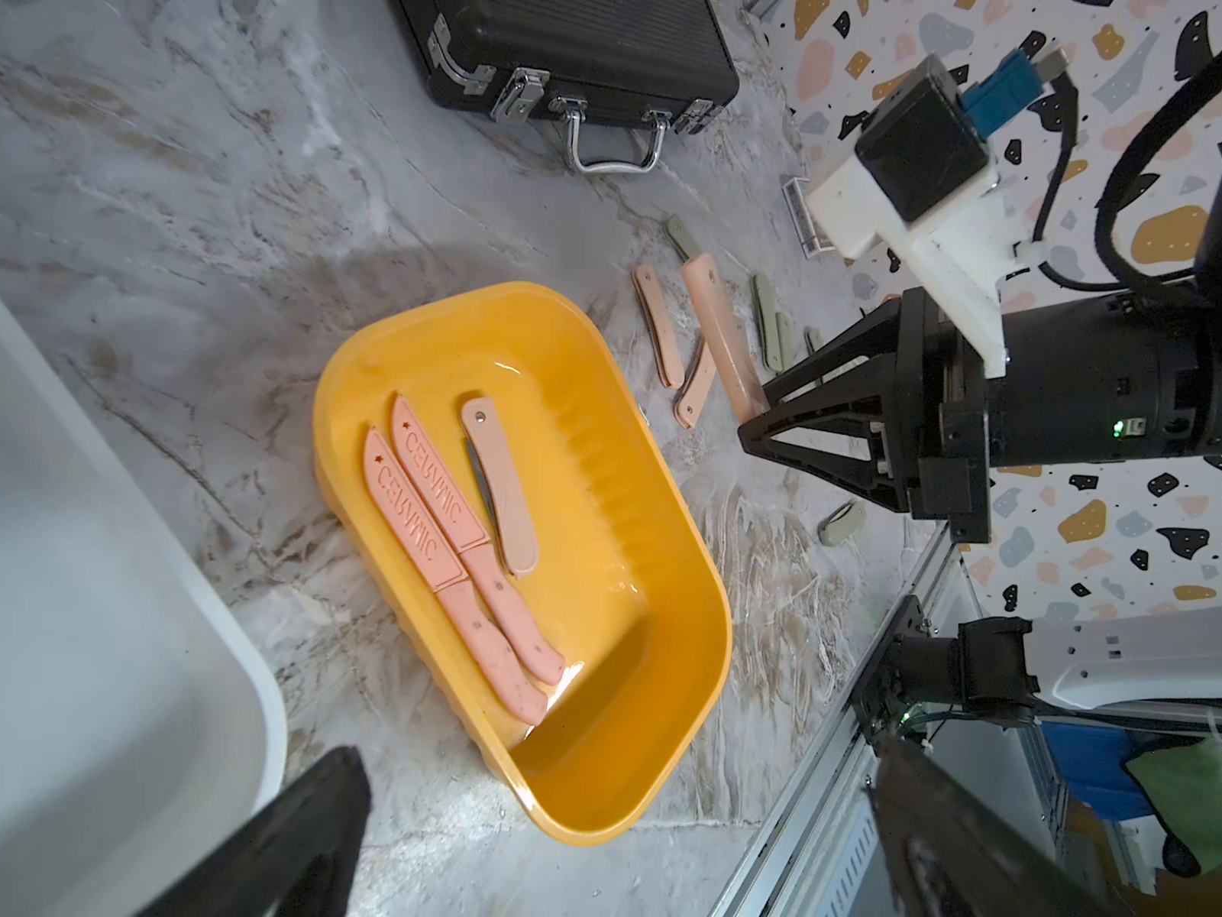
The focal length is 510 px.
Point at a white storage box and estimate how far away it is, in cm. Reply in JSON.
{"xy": [14, 555], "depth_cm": 18.0}
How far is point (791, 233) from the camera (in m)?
0.616
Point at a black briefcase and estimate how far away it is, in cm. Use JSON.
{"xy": [569, 55], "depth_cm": 32.5}
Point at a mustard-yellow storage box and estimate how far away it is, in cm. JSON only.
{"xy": [609, 634], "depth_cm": 33.2}
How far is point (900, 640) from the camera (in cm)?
56.4
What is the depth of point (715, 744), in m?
0.380
